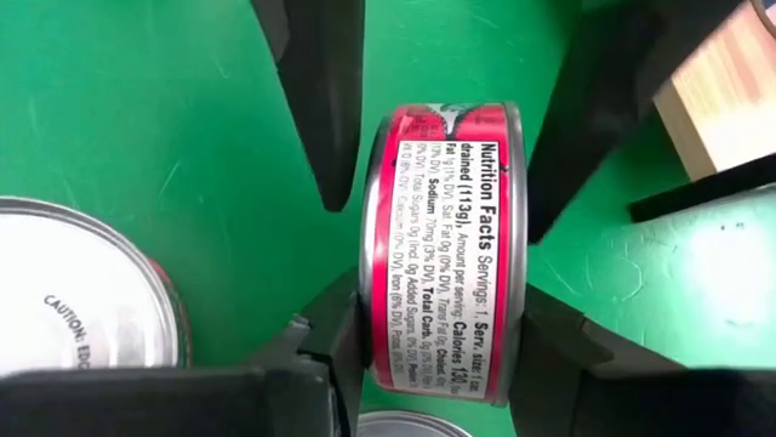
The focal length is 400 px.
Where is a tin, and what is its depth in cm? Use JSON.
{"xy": [443, 225], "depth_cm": 8.5}
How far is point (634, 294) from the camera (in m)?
0.194
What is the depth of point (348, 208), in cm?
16.1
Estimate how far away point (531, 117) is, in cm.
21.0
